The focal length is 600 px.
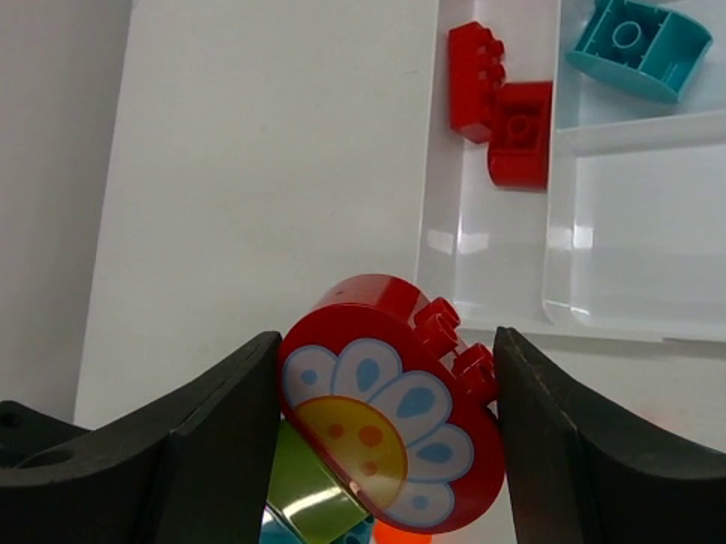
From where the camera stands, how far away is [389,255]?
40.2 centimetres

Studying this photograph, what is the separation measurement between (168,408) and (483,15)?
348mm

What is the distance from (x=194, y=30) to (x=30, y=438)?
47.4 centimetres

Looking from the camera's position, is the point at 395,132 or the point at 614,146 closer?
the point at 614,146

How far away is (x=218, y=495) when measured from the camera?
9.9 centimetres

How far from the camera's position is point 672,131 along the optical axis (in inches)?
10.80

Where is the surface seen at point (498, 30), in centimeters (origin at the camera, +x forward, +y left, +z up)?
(36.4, -8.5, 15.2)

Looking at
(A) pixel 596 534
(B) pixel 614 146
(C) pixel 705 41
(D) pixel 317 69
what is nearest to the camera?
(A) pixel 596 534

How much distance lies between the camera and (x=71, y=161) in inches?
27.69

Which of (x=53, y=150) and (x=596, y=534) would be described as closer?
(x=596, y=534)

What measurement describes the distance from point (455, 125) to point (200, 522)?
289 mm

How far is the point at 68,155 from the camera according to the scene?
70.0 centimetres

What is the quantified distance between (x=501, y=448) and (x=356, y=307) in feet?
0.152

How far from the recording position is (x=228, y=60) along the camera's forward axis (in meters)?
0.543

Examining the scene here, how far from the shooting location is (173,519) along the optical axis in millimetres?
81

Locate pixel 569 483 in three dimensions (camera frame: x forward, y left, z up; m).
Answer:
(0.077, -0.027, -0.028)

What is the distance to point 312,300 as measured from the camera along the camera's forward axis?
442mm
